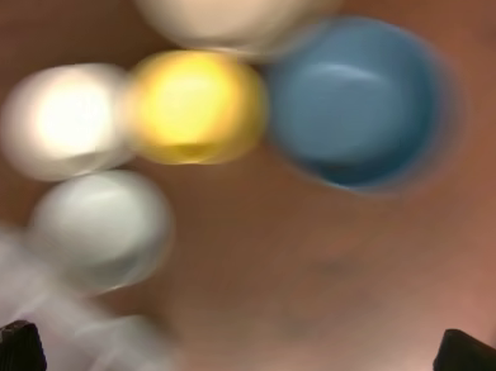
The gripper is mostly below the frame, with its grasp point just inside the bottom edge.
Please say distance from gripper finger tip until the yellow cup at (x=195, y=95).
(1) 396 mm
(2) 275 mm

1

